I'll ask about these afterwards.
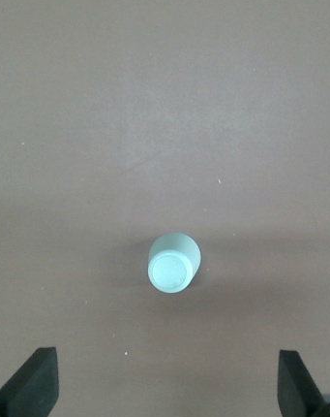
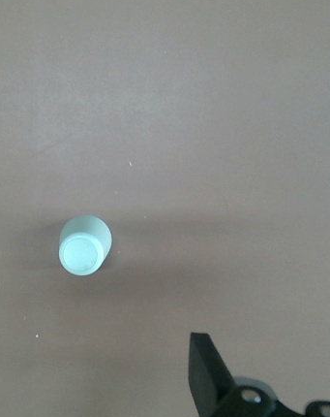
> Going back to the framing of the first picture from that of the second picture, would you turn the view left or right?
Left.
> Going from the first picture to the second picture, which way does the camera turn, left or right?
Right.
